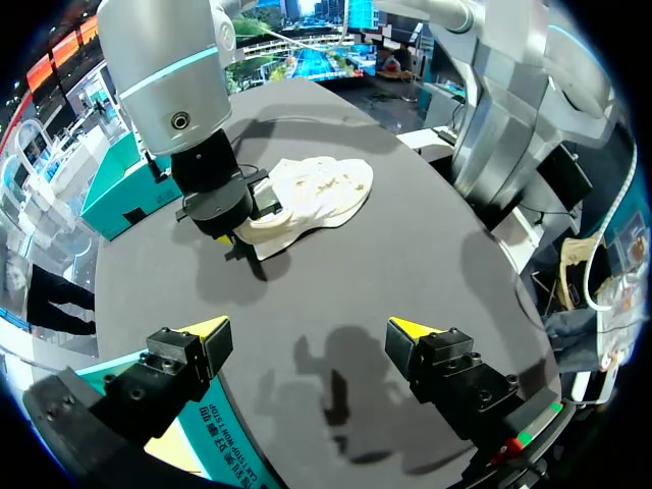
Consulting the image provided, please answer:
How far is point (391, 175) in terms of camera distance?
46.5cm

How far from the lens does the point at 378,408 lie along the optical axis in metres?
0.245

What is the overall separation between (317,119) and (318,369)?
0.659 metres

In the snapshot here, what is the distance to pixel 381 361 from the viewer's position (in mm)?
283

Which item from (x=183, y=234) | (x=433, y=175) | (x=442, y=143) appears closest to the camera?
(x=183, y=234)

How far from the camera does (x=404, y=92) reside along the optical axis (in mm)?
2459

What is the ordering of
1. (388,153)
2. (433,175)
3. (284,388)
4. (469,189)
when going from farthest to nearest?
(469,189) → (388,153) → (433,175) → (284,388)

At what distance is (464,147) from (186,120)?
2.875 feet

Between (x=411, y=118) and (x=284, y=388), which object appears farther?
(x=411, y=118)

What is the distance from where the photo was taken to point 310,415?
24.6 centimetres

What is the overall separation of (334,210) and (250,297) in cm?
20.9

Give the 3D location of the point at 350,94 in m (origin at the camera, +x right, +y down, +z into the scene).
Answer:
(0.415, -1.967, 2.319)

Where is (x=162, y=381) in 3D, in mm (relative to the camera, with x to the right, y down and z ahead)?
(-50, 44, 44)

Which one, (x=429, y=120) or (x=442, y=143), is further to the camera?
(x=429, y=120)

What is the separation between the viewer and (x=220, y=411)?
0.214 metres

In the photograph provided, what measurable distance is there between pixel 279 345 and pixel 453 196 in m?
0.485

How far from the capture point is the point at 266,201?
0.305m

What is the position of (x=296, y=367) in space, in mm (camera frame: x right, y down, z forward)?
(-34, 184, 285)

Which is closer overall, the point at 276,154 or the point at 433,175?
the point at 433,175

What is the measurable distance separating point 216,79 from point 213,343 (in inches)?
7.37

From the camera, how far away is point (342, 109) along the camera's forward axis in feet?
2.074

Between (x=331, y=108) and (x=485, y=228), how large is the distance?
0.603 metres

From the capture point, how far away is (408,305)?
1.062 feet
